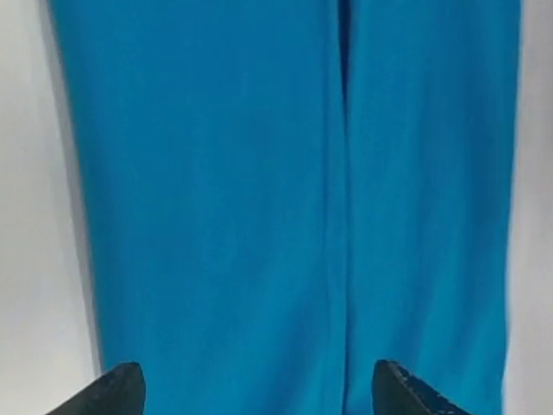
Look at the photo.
In camera coordinates, the blue cloth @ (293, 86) has a depth of 22.6 centimeters.
I need to move sideways to line up with the blue cloth, and the move is 1.5 centimeters to the right.
